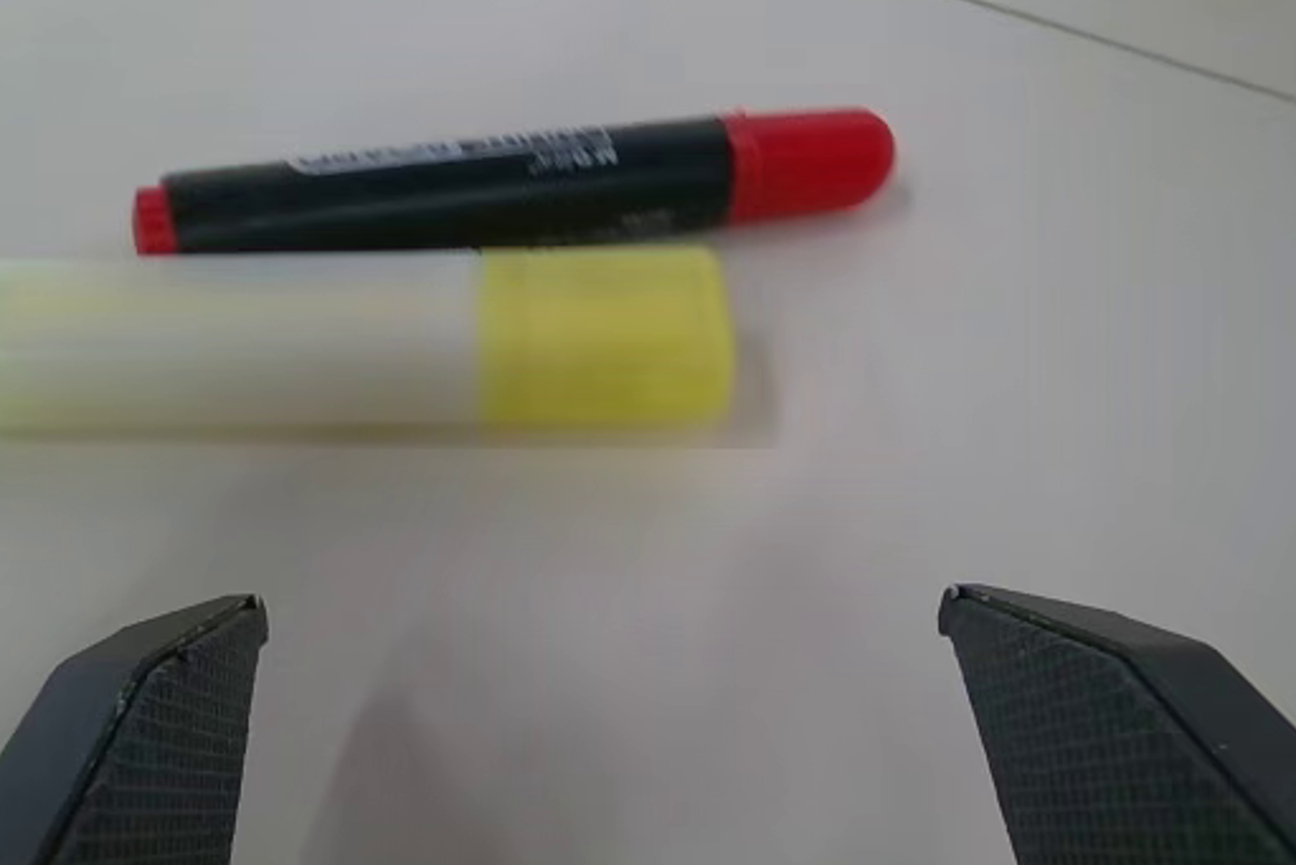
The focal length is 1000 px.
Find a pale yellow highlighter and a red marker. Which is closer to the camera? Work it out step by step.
Pale yellow highlighter: pixel (536, 341), depth ≈ 14.1 cm
Red marker: pixel (655, 178), depth ≈ 16.9 cm
Compare the depths: 14.1 < 16.9
Answer: pale yellow highlighter
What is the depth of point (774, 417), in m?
0.156
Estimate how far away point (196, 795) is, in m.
0.080
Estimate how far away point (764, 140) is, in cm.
17.2
